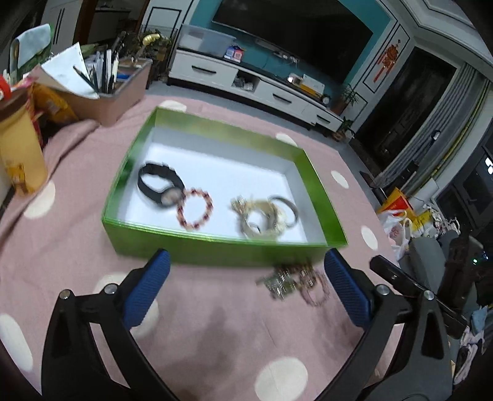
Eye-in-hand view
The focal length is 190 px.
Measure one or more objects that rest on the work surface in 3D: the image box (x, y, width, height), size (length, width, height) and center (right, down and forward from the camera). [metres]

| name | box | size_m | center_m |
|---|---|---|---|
| green box | [102, 107, 245, 160] | [0.285, 0.214, 0.071] | [-0.017, -0.019, 0.254] |

